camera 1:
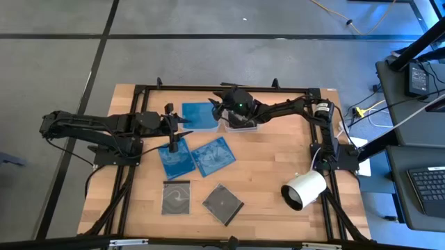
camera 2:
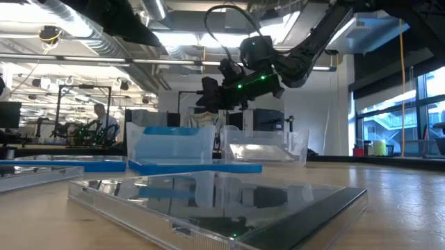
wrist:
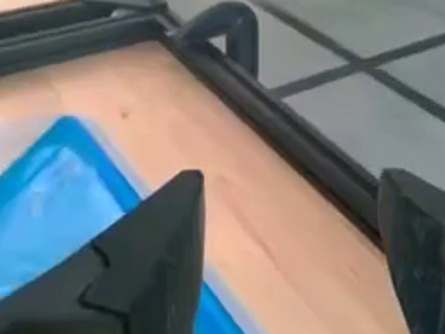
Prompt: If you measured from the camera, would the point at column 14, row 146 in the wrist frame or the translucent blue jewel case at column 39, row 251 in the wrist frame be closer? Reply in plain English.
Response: The translucent blue jewel case at column 39, row 251 in the wrist frame, it seems.

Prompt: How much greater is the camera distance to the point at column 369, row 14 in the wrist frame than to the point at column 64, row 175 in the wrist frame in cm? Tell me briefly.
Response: 236.0 cm farther.

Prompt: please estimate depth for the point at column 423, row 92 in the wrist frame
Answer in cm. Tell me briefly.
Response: About 203.0 cm from the camera.

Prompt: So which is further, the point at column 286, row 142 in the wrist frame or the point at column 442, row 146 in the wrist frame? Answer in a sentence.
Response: The point at column 442, row 146 in the wrist frame is the farther one.

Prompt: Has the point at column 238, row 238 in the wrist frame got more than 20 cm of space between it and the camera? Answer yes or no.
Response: yes

